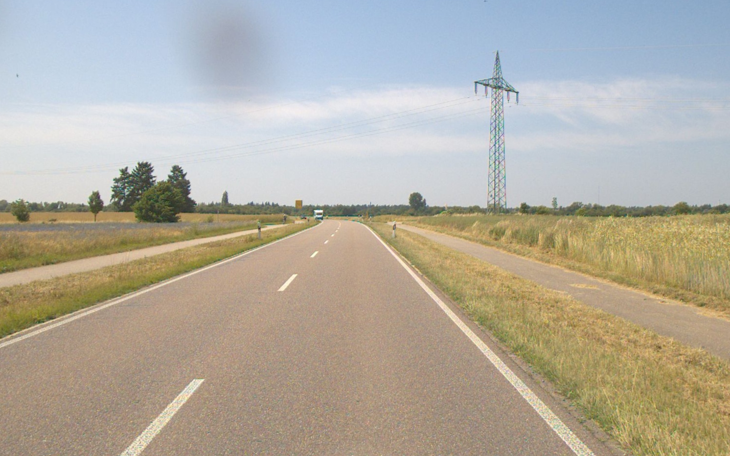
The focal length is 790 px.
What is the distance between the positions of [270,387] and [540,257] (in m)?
24.7

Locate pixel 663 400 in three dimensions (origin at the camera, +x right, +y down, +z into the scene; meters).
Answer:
(2.35, 1.29, 6.22)

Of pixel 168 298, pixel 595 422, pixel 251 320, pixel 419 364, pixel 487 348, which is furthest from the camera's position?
pixel 168 298

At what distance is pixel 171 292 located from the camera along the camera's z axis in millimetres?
15819

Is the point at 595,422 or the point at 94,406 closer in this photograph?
the point at 595,422

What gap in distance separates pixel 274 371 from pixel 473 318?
4.69 meters

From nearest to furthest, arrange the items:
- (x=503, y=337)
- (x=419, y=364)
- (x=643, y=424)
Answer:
(x=643, y=424), (x=419, y=364), (x=503, y=337)

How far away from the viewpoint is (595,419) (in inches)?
237

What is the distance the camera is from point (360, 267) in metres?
22.1

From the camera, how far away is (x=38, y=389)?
692 centimetres

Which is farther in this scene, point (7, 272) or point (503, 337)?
point (7, 272)

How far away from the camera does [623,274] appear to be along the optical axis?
21847 millimetres

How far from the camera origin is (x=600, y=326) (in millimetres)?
12027

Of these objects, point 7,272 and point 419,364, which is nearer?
point 419,364

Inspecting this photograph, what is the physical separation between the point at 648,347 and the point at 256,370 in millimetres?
5386

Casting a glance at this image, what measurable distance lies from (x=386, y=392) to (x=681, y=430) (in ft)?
8.03

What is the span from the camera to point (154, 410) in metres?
6.22

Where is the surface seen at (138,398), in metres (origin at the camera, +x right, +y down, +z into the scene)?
(-1.88, 1.35, 6.62)

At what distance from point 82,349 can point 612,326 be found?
24.8 ft

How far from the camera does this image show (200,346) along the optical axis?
364 inches

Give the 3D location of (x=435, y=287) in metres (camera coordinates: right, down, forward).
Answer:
(1.47, 1.19, 16.45)

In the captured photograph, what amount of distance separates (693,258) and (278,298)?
1094 centimetres

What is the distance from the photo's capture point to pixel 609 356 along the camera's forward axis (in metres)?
8.13
